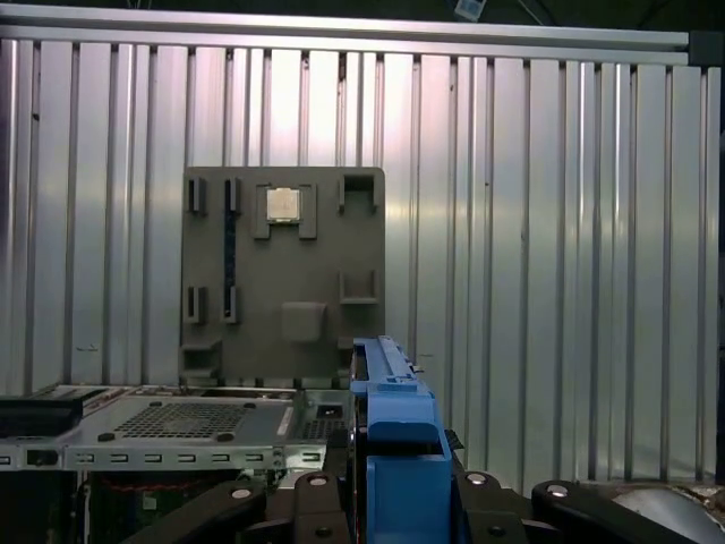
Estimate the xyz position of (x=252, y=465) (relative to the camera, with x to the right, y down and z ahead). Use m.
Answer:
(-0.072, 0.125, 0.298)

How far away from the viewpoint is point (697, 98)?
49.3cm

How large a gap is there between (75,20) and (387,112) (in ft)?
1.127

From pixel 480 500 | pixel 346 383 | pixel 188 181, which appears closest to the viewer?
pixel 480 500

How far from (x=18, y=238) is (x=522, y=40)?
0.577 meters

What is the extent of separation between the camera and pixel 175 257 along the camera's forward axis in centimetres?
46.9

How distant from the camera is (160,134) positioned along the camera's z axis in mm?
471

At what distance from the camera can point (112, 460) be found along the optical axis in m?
0.292

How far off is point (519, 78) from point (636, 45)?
0.138 m

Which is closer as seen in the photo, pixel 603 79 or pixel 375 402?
pixel 375 402

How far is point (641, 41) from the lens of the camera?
0.487m

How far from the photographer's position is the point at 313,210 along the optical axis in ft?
1.506

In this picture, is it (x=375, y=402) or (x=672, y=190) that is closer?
(x=375, y=402)

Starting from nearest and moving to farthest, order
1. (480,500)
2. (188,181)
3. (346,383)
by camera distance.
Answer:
1. (480,500)
2. (188,181)
3. (346,383)

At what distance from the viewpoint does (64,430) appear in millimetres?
319

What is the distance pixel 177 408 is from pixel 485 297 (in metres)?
0.321

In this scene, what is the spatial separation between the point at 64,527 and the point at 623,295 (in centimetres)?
62.5

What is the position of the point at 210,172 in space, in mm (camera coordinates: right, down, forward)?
(-155, -108, 463)

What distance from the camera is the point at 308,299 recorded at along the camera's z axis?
0.466m

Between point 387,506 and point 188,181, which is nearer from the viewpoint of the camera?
point 387,506

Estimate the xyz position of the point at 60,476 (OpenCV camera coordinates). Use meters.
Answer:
(-0.296, 0.197, 0.440)

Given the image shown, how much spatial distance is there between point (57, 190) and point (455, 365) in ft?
1.501

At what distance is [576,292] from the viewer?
484 millimetres
